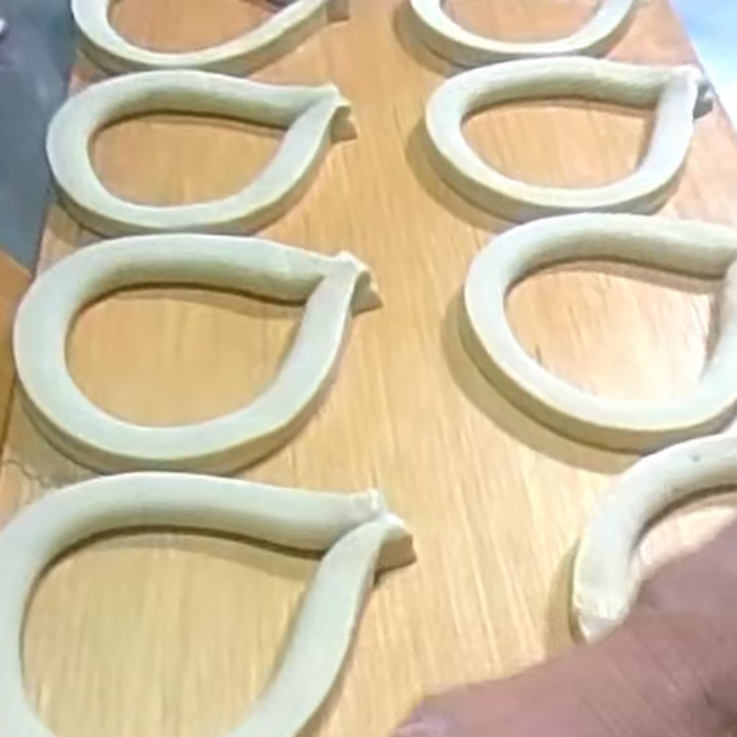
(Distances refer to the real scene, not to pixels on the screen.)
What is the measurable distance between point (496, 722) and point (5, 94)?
59.2 centimetres

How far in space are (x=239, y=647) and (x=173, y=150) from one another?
0.357 meters

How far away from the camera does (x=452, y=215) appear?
63.9cm

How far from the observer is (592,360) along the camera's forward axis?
1.832 feet

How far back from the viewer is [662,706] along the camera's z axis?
0.932 feet

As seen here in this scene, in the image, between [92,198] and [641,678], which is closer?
[641,678]

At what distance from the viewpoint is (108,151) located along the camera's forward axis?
67.2 centimetres

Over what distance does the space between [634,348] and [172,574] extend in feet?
0.837

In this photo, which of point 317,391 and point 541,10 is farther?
point 541,10

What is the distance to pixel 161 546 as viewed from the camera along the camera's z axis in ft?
1.513

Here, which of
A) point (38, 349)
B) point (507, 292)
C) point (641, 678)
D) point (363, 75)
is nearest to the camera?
point (641, 678)

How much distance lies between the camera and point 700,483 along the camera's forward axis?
49.6 cm

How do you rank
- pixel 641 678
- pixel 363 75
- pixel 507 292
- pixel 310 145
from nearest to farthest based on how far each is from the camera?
pixel 641 678 → pixel 507 292 → pixel 310 145 → pixel 363 75

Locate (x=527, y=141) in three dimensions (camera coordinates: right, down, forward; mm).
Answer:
(98, -139, 723)

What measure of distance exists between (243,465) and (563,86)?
1.217 ft

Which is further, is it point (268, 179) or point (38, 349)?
point (268, 179)

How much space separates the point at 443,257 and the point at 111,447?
21.4 centimetres

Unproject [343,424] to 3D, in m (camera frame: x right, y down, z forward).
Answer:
(-0.011, 0.025, 0.518)

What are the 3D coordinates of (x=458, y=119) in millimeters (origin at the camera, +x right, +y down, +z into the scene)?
(55, -152, 719)

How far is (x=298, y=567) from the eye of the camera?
45.8 centimetres

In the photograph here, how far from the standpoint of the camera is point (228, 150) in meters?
0.701

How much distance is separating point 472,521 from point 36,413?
0.638 feet

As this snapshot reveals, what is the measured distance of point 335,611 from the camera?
1.427ft
